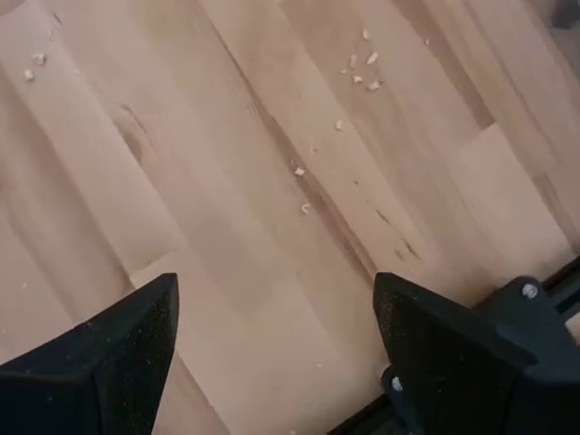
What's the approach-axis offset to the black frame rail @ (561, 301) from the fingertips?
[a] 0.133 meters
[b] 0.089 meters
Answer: a
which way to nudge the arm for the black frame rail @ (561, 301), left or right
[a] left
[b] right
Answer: b
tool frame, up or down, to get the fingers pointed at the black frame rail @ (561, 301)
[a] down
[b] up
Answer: a
